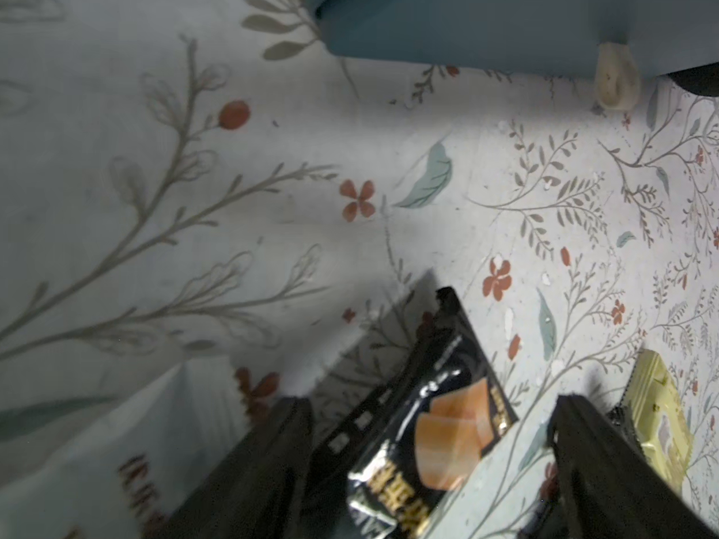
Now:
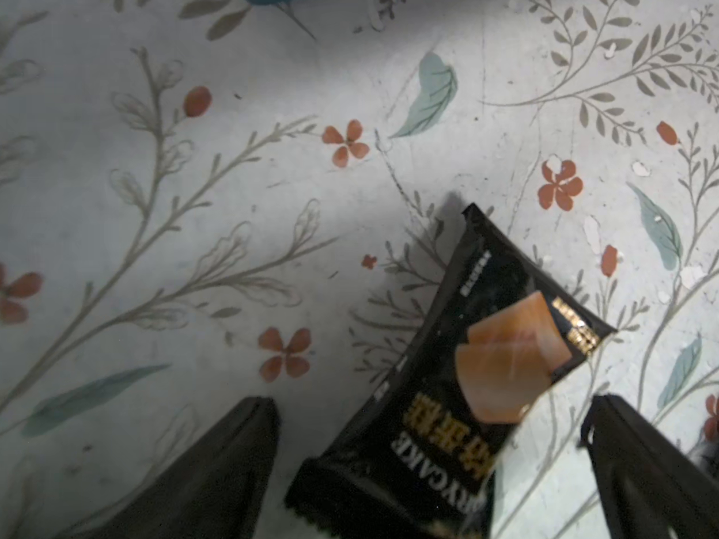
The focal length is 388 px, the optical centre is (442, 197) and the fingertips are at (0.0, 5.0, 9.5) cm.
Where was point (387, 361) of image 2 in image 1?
[340, 414]
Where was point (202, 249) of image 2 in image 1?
[194, 270]
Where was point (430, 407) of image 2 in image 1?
[386, 467]
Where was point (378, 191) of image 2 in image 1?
[372, 251]
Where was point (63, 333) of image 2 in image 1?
out of view
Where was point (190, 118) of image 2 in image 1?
[221, 129]
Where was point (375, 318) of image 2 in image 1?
[340, 371]
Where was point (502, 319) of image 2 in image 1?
[457, 397]
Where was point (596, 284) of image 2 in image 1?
[502, 364]
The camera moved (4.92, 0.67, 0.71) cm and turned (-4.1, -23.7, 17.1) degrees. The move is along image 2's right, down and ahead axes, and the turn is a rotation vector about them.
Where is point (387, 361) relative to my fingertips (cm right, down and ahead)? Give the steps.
In image 1: (340, 414)
Lens distortion: small
Corrected for the turn = (340, 414) rotated by (4.1, 23.7, -17.1) degrees = (564, 377)
Disparity in x = 564 - 387 = 177 px
Pixels from centre = 564 - 442 = 122 px
Depth = (focal length * move right - pixels from centre * move ahead) / disparity = (388 * 4.92 - 122 * 0.71) / 177 = (1908.96 - 86.62) / 177 = 1822.34 / 177 = 10.3 cm
Right of the camera ≈ -1.5 cm
Down from the camera ≈ 4.1 cm
Offset = (right, down, depth) - fingertips = (-1.5, 4.1, 10.3) - (0.0, 5.0, 9.5) = (-1.5, -0.9, 0.8) cm
Between the fingers? maybe
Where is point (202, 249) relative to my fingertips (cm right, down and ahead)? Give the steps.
In image 1: (194, 270)
Lens distortion: small
Corrected for the turn = (194, 270) rotated by (4.1, 23.7, -17.1) degrees = (404, 271)
Disparity in x = 404 - 202 = 202 px
Pixels from centre = 404 - 442 = -38 px
Depth = (focal length * move right - pixels from centre * move ahead) / disparity = (388 * 4.92 - (-38) * 0.71) / 202 = (1908.96 - (-26.98)) / 202 = 1935.94 / 202 = 9.6 cm
Right of the camera = (x - centre x) * depth / focal length = (202 - 442) * 9.6 / 388 = -5.9 cm
Down from the camera = (y - centre y) * depth / focal length = (249 - 197) * 9.6 / 388 = 1.3 cm
Offset = (right, down, depth) - fingertips = (-5.9, 1.3, 9.6) - (0.0, 5.0, 9.5) = (-5.9, -3.7, 0.1) cm
Between the fingers? no
